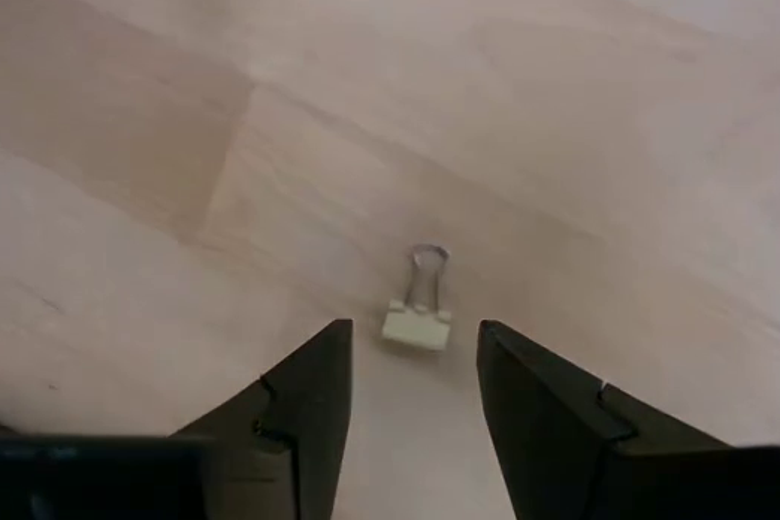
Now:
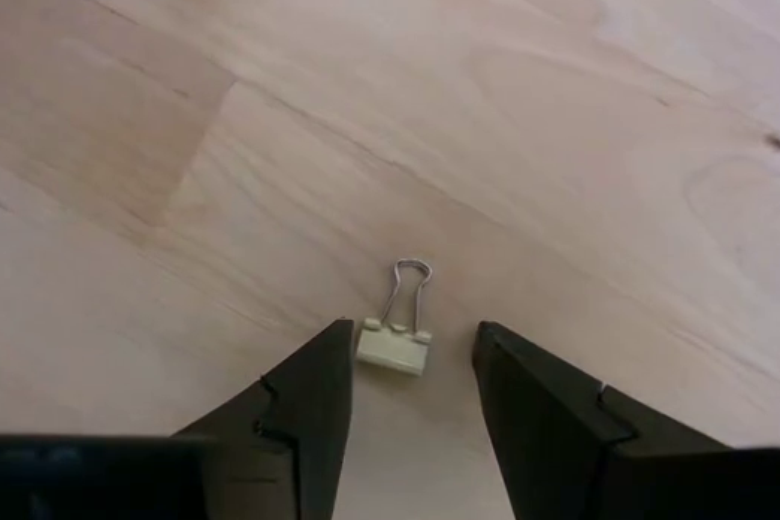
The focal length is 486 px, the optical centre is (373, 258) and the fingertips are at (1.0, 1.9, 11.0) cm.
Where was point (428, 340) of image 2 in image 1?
[449, 319]
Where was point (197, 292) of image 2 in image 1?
[241, 281]
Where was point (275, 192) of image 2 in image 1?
[300, 187]
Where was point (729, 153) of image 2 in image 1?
[762, 107]
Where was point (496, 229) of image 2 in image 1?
[513, 208]
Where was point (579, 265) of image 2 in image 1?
[599, 237]
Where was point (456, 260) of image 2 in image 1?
[476, 241]
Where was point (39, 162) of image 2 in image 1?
[96, 174]
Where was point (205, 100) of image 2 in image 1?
[229, 106]
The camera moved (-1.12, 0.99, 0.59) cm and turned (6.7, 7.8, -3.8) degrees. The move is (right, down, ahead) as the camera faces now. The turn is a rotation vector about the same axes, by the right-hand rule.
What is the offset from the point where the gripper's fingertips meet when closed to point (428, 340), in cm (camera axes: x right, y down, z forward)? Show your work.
In image 1: (449, 319)
Lens distortion: small
Corrected for the turn = (449, 319) rotated by (-6.7, -7.8, 3.8) degrees = (377, 380)
Shift in x = 377 − 428 = -51 px
Pixels from centre = 377 − 373 = 4 px
Depth = (focal length × move right − pixels from centre × move ahead) / shift = (486 × (-1.12) − 4 × 0.59) / (-51) = (-544.32 − 2.36) / (-51) = -546.68 / (-51) = 10.7 cm
Right of the camera = (x − centre x) × depth / focal length = (428 − 373) × 10.7 / 486 = 1.2 cm
Down from the camera = (y − centre y) × depth / focal length = (340 − 258) × 10.7 / 486 = 1.8 cm
From the fingertips = (right, down, depth) − fingertips = (1.2, 1.8, 10.7) − (1.0, 1.9, 11.0) = (0.2, -0.1, -0.3) cm
Is that point where the fingertips would close? yes
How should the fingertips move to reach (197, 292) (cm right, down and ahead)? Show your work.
In image 1: (241, 281)
Lens distortion: small
Corrected for the turn = (241, 281) rotated by (-6.7, -7.8, 3.8) degrees = (161, 329)
Shift in y = 329 − 292 = 37 px
Pixels from centre = 329 − 258 = 71 px
Depth = (focal length × move down − pixels from centre × move ahead) / shift = (486 × 0.99 − 71 × 0.59) / 37 = (481.14 − 41.89) / 37 = 439.25 / 37 = 11.9 cm
Right of the camera = (x − centre x) × depth / focal length = (197 − 373) × 11.9 / 486 = -4.3 cm
Down from the camera = (y − centre y) × depth / focal length = (292 − 258) × 11.9 / 486 = 0.8 cm
From the fingertips = (right, down, depth) − fingertips = (-4.3, 0.8, 11.9) − (1.0, 1.9, 11.0) = (-5.3, -1.1, 0.9) cm
Is that point where the fingertips would close? no
